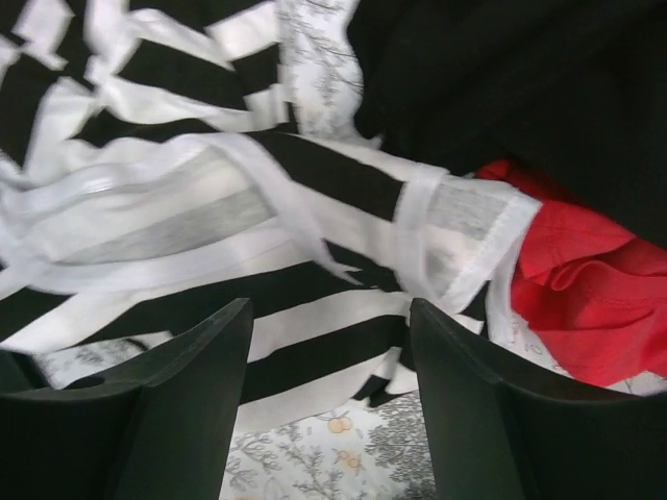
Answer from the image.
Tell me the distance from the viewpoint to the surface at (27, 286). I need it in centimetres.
18.3 cm
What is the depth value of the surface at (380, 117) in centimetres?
18.8 cm
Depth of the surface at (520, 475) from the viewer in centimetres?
6.4 cm
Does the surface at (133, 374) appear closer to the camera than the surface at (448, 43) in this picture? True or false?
true
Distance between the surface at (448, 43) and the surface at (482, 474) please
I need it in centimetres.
16.1 cm
